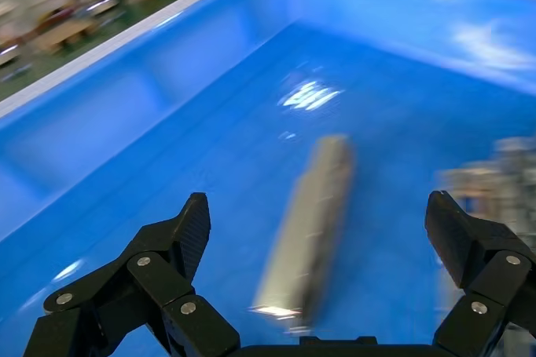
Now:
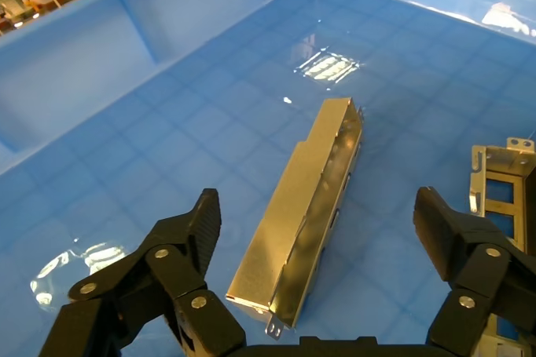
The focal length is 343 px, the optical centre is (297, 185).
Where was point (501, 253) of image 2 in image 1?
on the gripper
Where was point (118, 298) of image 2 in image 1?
on the gripper
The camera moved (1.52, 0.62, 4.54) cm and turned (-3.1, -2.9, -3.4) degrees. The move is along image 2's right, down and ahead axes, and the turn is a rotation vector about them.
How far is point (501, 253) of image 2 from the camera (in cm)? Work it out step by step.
Match in image 1: it moves with the camera, so can't triangulate
Depth: about 10.7 cm
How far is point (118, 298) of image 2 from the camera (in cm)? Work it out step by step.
Match in image 1: it moves with the camera, so can't triangulate
Depth: about 9.9 cm
